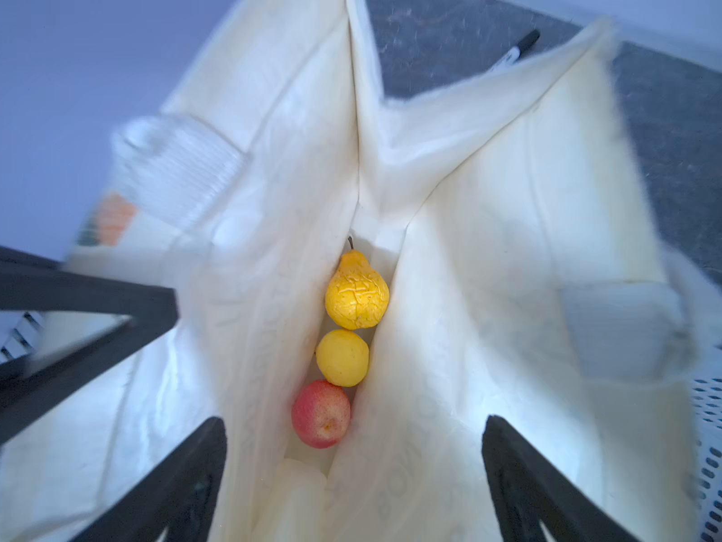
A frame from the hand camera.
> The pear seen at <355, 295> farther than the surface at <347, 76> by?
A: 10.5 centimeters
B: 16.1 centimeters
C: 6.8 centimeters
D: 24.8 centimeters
B: 16.1 centimeters
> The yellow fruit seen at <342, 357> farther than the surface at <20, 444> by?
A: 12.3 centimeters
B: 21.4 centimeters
B: 21.4 centimeters
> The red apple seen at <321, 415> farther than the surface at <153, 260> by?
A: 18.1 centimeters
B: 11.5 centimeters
A: 18.1 centimeters
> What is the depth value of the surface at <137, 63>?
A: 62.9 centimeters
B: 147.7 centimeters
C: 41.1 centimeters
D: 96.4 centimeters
C: 41.1 centimeters
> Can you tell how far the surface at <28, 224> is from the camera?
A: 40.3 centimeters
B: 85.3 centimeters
A: 40.3 centimeters
